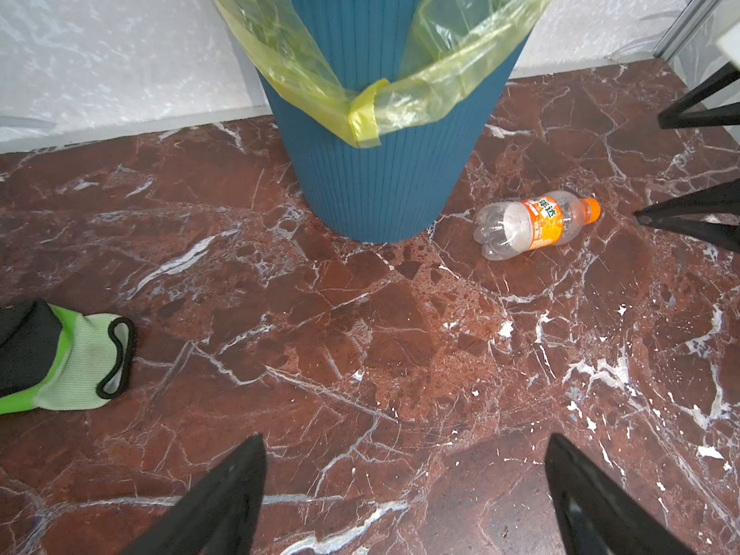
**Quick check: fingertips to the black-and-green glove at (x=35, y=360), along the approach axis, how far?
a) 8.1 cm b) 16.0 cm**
b) 16.0 cm

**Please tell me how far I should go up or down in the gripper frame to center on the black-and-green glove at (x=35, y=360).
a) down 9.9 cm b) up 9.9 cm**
a) down 9.9 cm

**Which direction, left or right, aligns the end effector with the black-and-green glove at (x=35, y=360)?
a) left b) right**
a) left

